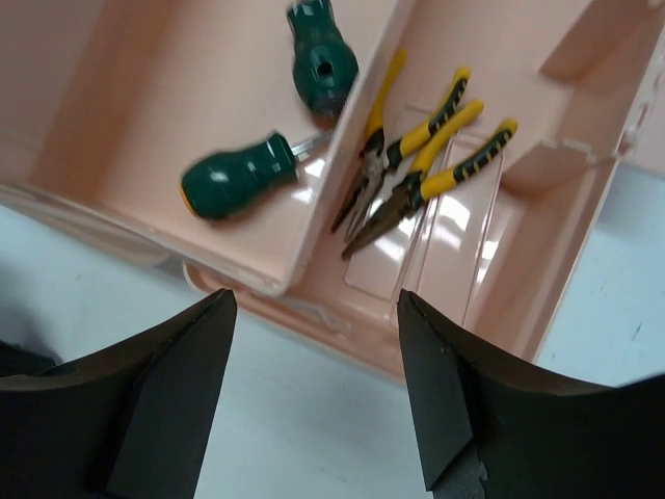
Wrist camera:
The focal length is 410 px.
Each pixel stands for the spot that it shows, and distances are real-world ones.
| pixel (85, 292) to pixel (176, 426) dist | 343 millimeters |
| estimated depth of pixel (136, 37) | 228 millimeters |
| pixel (562, 84)/pixel (176, 426) farther from lens | Pixel (562, 84) |
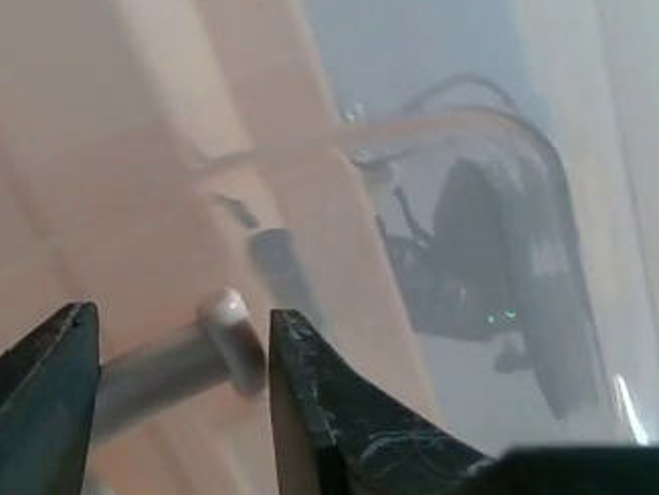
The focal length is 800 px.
| pixel (421, 435) to pixel (407, 419) dist | 6 millimeters |
| estimated depth of pixel (19, 384) | 97 millimeters |
| pixel (61, 150)/pixel (407, 419) farther from lens | Pixel (61, 150) |
